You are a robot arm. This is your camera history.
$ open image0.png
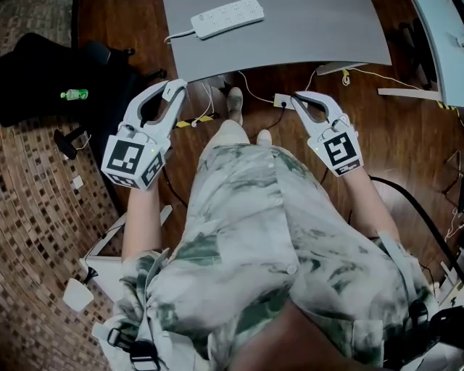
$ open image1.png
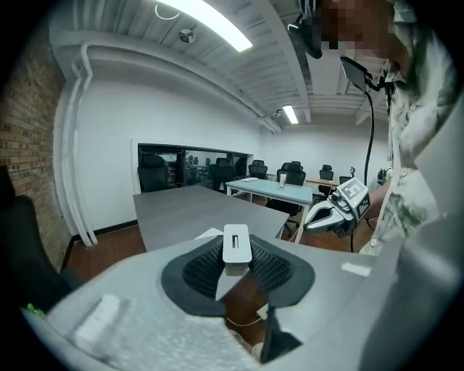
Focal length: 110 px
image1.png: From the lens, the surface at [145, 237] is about 0.386 m away.
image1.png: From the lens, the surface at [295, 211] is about 1.402 m away.
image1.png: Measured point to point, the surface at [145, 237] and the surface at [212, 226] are 0.332 m apart.
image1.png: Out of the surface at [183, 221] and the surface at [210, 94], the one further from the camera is the surface at [210, 94].
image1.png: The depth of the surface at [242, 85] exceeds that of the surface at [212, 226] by 1.468 m.
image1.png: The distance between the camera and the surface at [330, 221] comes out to 0.213 m.
